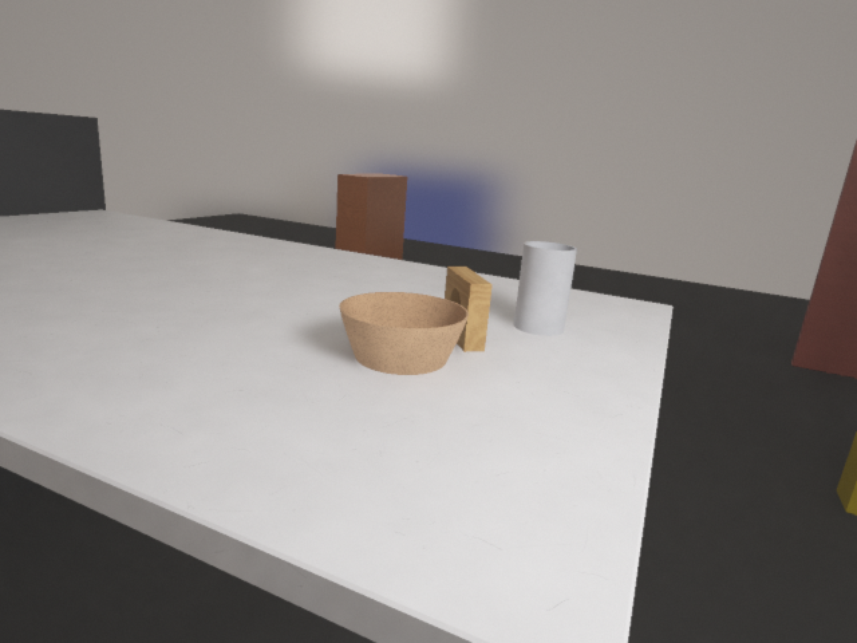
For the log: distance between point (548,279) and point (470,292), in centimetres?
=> 12.9
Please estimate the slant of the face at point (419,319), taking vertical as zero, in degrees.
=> 19
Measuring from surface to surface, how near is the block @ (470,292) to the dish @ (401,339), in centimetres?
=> 0.8
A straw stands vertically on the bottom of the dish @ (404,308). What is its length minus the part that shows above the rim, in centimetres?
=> 5.2
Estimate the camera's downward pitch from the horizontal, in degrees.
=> 17
